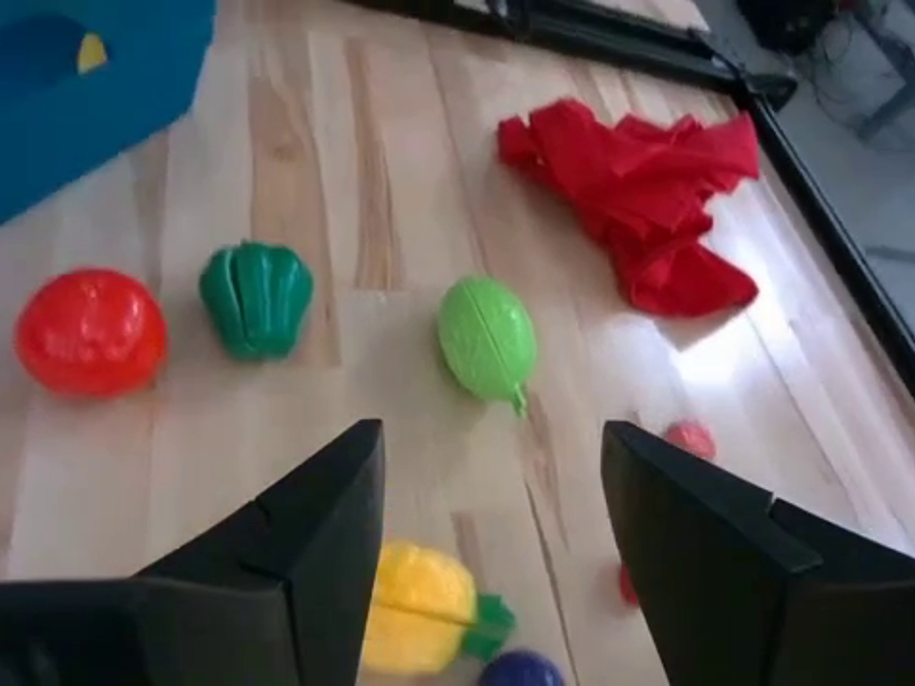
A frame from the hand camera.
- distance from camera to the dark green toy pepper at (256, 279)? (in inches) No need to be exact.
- 11 in
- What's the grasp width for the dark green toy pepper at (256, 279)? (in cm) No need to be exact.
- 5 cm
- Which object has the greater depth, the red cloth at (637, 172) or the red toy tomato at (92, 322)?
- the red cloth
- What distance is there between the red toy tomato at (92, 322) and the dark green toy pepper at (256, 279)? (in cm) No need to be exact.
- 7 cm
